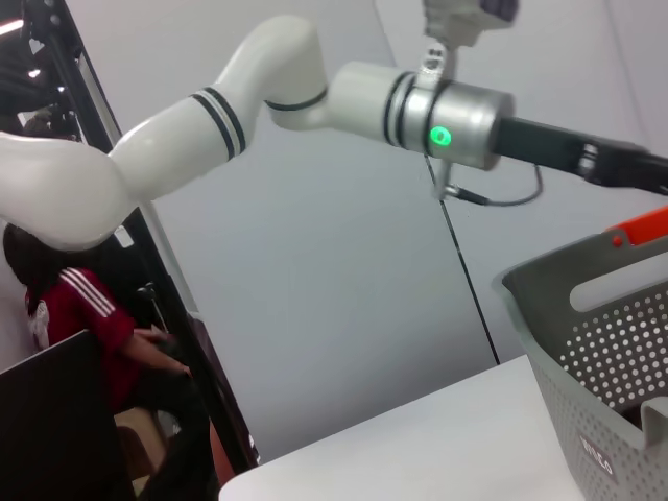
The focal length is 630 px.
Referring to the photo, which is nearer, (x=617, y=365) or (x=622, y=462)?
(x=622, y=462)

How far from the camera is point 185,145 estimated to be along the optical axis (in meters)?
0.471

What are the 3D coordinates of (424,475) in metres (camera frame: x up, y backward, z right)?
(-0.232, -0.668, 0.088)

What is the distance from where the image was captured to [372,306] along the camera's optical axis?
0.939 m

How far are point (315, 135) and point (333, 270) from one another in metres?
0.197

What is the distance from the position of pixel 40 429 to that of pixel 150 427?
1.856 meters

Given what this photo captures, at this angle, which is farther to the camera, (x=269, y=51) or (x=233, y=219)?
(x=233, y=219)

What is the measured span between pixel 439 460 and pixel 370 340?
0.287 m

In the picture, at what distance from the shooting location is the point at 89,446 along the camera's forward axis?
2.909 ft

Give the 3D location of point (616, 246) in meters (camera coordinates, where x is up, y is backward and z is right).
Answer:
(0.007, -0.579, 0.250)

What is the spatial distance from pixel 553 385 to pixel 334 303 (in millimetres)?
500

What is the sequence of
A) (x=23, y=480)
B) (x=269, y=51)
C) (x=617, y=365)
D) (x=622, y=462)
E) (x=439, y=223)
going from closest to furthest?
(x=622, y=462)
(x=269, y=51)
(x=617, y=365)
(x=23, y=480)
(x=439, y=223)

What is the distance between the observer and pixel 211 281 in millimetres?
925

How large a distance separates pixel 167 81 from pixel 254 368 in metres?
0.432

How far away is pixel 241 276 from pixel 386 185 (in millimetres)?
249

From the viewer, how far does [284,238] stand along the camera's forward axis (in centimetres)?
91.4

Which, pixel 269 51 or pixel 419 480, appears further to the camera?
pixel 419 480

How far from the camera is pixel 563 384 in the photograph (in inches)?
16.64

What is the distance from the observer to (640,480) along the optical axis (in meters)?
0.360

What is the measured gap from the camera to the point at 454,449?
696 mm

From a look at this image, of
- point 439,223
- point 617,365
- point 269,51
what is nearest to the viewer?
point 269,51

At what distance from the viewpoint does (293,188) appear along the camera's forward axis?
2.957 feet

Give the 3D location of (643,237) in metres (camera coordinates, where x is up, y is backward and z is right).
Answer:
(0.016, -0.581, 0.275)
